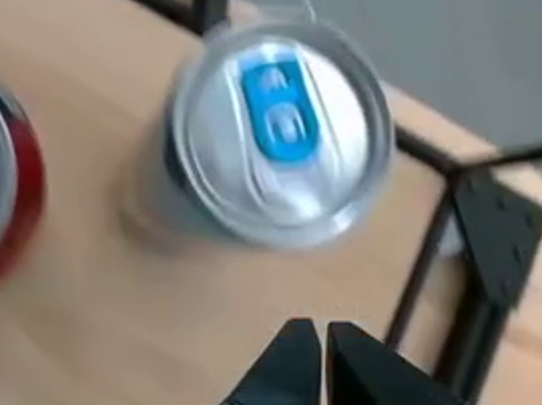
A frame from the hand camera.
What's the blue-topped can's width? ~5.2 cm
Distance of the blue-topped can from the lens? ~14.4 cm
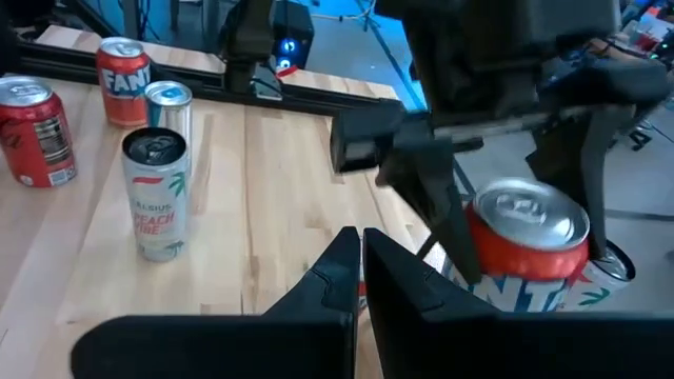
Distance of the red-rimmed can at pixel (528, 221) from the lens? ~17.0 cm
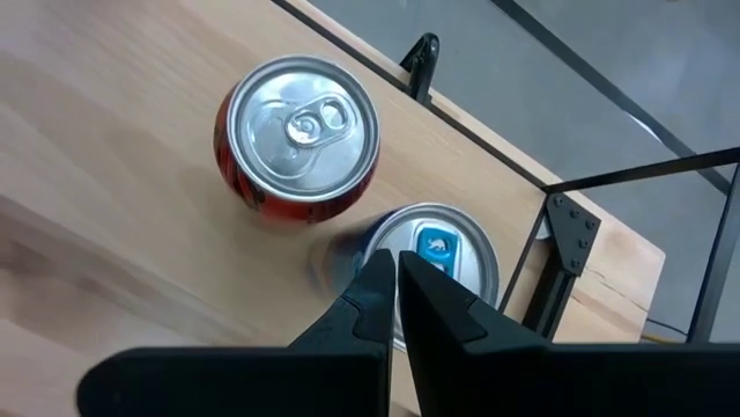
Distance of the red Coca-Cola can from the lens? ~13.2 cm
